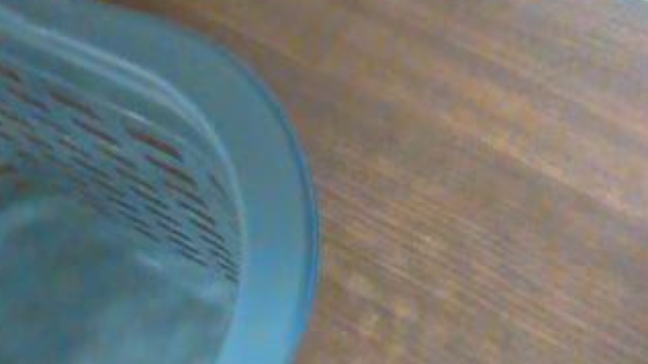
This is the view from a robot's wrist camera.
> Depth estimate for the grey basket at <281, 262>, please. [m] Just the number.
0.155
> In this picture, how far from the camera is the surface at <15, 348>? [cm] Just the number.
43.8
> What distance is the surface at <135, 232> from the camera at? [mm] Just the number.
448
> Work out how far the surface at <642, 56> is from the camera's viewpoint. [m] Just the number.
0.479
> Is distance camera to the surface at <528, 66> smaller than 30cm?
Nope.
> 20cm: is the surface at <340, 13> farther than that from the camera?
Yep.
